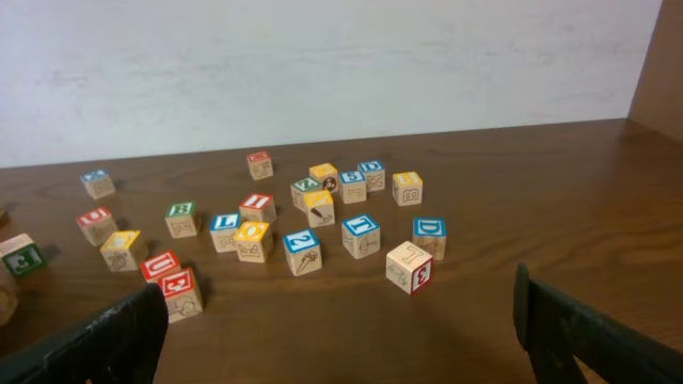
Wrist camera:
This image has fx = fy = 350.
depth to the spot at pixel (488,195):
43.7 cm
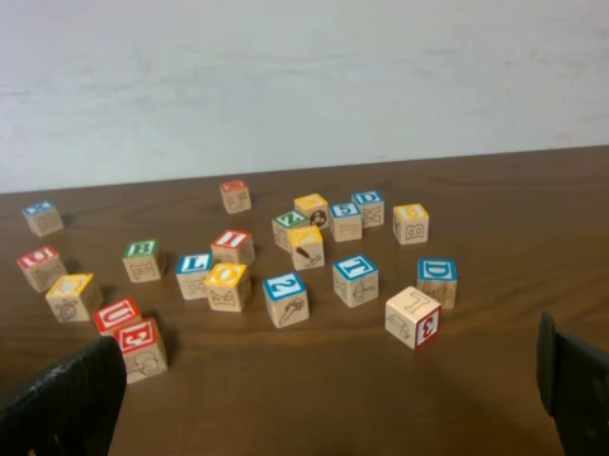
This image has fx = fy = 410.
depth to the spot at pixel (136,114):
58.1 cm
